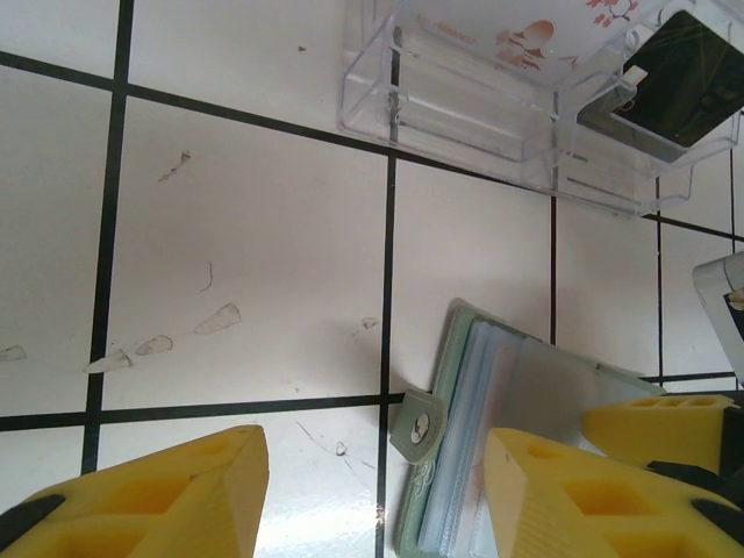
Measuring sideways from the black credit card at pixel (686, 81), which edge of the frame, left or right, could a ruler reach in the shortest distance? right
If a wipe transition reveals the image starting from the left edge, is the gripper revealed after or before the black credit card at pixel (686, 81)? before
